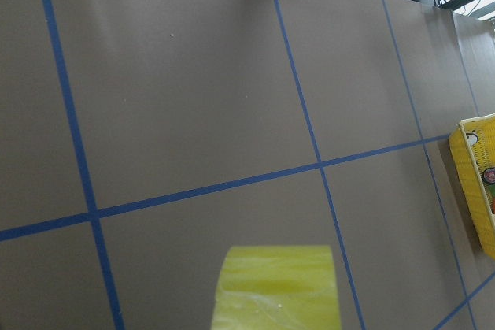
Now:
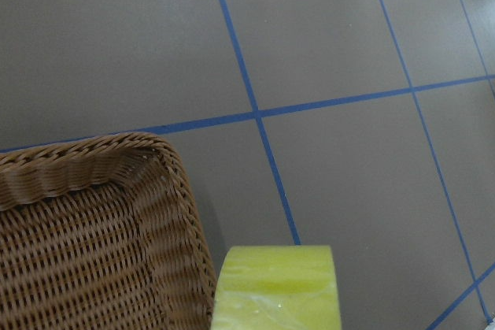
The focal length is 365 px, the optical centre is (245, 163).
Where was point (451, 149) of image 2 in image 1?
[365, 228]
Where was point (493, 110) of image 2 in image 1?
[426, 178]
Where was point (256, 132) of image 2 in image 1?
[89, 237]
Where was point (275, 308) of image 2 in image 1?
moved
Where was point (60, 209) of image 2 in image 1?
out of view
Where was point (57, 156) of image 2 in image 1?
out of view
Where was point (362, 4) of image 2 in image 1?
[266, 72]
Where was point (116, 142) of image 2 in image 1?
out of view
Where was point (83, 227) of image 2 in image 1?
out of view
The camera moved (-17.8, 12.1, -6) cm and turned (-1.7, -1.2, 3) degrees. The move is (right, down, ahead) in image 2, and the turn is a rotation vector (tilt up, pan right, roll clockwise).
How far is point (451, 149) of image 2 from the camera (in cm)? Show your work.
Same point in image 1: (365, 228)
Lens distortion: small
With the camera's turn undone = (365, 228) rotated by (1.7, 1.2, -3) degrees = (376, 211)
Disparity in x = 376 - 451 = -75 px
Pixels from centre = 376 - 245 = 131 px
Depth = (focal length · move right - pixels from centre · move ahead) / disparity = (365 · (-17.8) - 131 · (-6)) / (-75) = (-6497 - (-786)) / (-75) = -5711 / (-75) = 76.1 cm
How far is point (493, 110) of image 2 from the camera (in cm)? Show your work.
Same point in image 1: (426, 178)
Lens distortion: small
With the camera's turn undone = (426, 178) rotated by (1.7, 1.2, -3) degrees = (436, 157)
Disparity in x = 436 - 493 = -57 px
Pixels from centre = 436 - 245 = 191 px
Depth = (focal length · move right - pixels from centre · move ahead) / disparity = (365 · (-17.8) - 191 · (-6)) / (-57) = (-6497 - (-1146)) / (-57) = -5351 / (-57) = 93.9 cm
